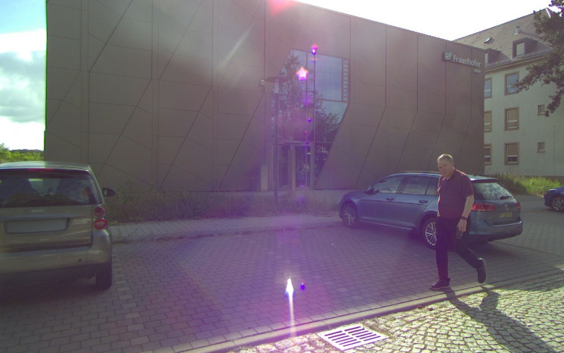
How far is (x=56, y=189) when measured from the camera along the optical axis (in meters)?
4.69

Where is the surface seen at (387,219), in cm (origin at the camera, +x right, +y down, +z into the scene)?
(238, 92, 857)

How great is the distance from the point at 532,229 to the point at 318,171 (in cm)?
1288

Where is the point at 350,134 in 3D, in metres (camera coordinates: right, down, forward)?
(4.08, -2.37, 22.41)

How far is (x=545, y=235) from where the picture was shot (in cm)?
897

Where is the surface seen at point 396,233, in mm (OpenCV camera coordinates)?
(2718, 1277, 8968)

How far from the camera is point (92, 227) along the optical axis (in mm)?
4876

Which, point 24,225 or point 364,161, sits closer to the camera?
point 24,225

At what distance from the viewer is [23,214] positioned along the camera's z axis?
176 inches

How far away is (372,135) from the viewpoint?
23223mm

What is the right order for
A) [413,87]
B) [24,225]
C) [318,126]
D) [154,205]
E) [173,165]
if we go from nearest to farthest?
[24,225] → [154,205] → [173,165] → [413,87] → [318,126]

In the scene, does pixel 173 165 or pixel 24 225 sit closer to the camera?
pixel 24 225

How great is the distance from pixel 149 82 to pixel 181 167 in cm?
389

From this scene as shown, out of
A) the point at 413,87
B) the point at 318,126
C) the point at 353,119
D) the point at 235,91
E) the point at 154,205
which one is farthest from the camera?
the point at 318,126

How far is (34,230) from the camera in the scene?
4.58 metres

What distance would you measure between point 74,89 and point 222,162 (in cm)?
686

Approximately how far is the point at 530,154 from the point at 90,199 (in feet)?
135

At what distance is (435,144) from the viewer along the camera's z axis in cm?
2574

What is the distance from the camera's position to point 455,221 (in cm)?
525

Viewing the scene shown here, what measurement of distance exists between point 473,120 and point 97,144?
24624 mm

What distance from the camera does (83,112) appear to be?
16299 millimetres

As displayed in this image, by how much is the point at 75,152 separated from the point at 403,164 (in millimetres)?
18273

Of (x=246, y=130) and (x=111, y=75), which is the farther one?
(x=246, y=130)
